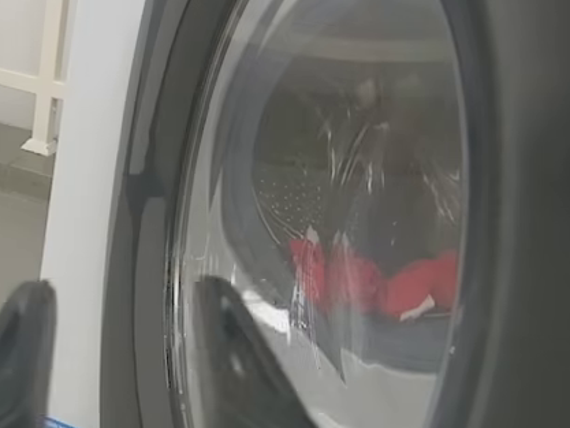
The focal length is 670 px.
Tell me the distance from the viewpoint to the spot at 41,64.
1.352 m

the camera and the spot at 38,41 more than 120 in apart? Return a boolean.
False

